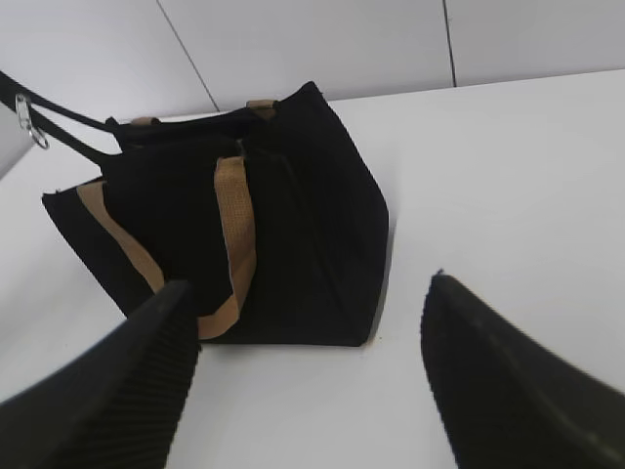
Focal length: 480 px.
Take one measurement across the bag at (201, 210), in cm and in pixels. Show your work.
Real span ~ 31.4 cm
Endpoints: (45, 207), (387, 215)
Apparent span = sqrt((387 - 45)**2 + (215 - 207)**2) = 342 px
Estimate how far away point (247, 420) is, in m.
0.413
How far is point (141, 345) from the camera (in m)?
0.087
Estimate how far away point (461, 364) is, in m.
0.096
